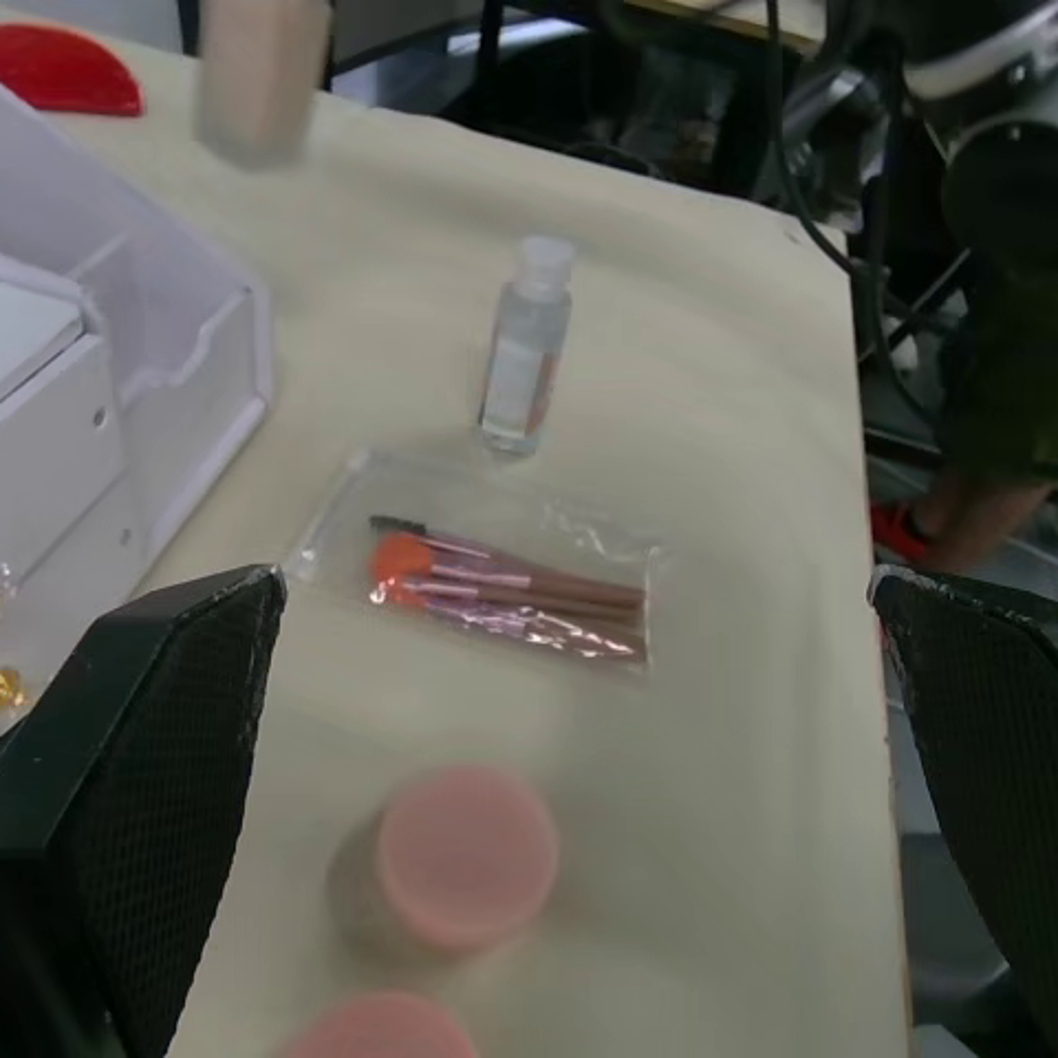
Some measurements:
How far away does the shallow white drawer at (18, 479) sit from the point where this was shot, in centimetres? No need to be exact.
22 centimetres
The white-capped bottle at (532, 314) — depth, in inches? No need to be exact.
15 inches
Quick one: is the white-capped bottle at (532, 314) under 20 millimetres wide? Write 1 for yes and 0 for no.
0
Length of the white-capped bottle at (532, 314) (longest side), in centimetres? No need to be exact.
10 centimetres
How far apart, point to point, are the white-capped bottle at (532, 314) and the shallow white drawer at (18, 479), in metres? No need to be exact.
0.22 metres
